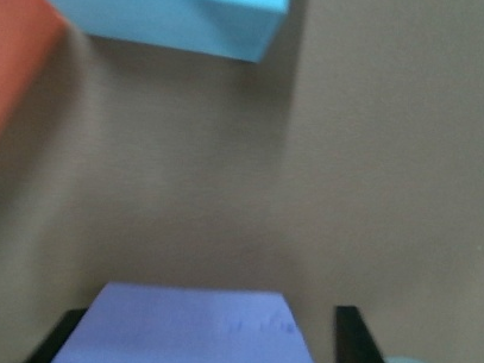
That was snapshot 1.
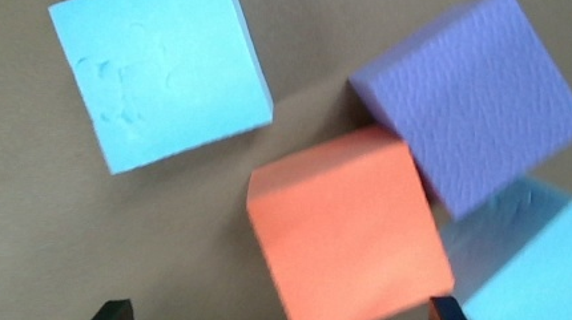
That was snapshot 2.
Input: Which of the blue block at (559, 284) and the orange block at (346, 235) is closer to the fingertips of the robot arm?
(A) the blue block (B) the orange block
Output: B
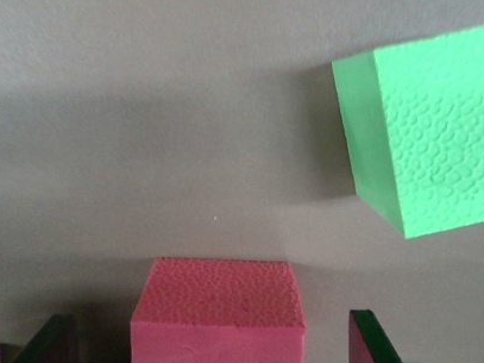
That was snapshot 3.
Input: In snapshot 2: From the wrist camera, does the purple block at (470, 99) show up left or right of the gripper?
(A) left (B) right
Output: B
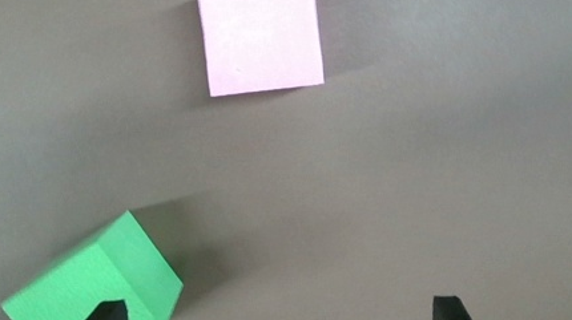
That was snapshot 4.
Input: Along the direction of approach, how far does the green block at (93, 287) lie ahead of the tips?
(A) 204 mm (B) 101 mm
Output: B
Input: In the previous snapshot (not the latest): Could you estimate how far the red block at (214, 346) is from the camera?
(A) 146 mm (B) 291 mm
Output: A
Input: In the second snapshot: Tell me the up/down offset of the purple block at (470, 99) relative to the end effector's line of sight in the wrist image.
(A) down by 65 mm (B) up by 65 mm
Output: B
